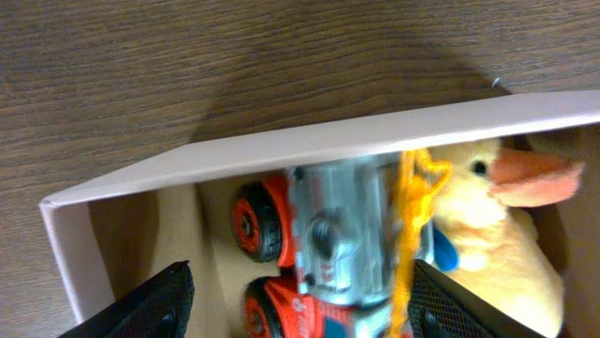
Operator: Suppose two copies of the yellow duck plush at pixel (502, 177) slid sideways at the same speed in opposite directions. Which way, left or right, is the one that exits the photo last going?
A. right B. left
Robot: B.
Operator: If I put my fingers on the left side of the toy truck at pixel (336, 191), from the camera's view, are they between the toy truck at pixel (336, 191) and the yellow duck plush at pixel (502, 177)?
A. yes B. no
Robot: B.
